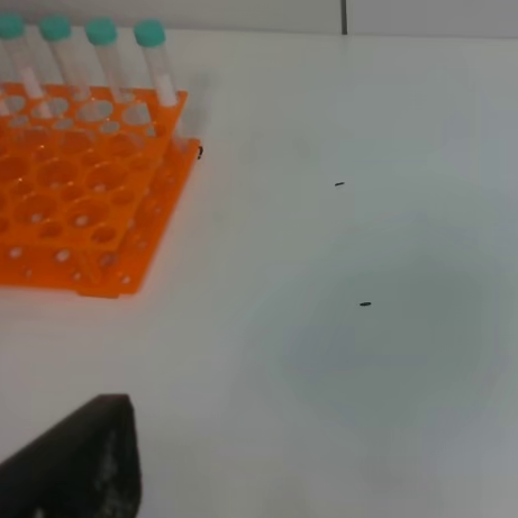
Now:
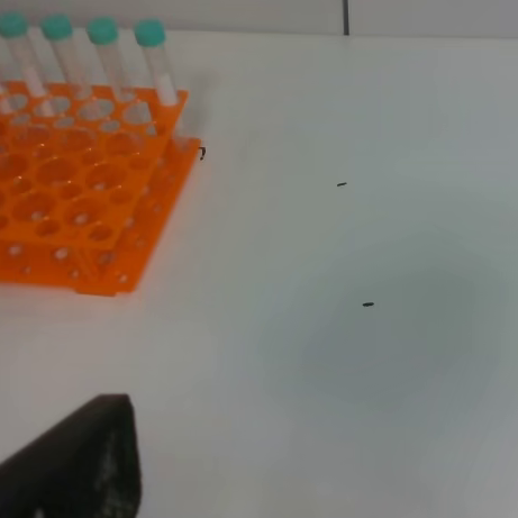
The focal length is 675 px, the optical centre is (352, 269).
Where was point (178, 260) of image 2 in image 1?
[178, 261]
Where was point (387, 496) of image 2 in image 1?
[389, 496]
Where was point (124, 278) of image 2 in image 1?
[126, 279]
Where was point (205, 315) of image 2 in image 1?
[206, 316]
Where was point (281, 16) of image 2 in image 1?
[280, 15]
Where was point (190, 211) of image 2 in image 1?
[190, 212]
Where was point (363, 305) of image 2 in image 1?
[359, 304]
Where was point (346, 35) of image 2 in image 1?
[344, 34]
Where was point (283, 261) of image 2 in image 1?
[284, 261]
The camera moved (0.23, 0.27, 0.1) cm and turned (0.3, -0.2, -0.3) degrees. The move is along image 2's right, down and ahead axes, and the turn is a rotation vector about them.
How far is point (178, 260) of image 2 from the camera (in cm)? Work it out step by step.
Same point in image 1: (178, 261)
Lens distortion: small
Corrected for the turn = (178, 261) rotated by (-0.3, 0.2, 0.3) degrees = (181, 264)
Disparity in y = 264 - 260 = 4 px, too small to triangulate
Estimated depth ≈ 49.7 cm
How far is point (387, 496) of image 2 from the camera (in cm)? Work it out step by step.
Same point in image 1: (389, 496)
Lens distortion: small
Corrected for the turn = (389, 496) rotated by (-0.3, 0.2, 0.3) degrees = (390, 500)
Disparity in y = 500 - 496 = 4 px, too small to triangulate
Estimated depth ≈ 37.4 cm
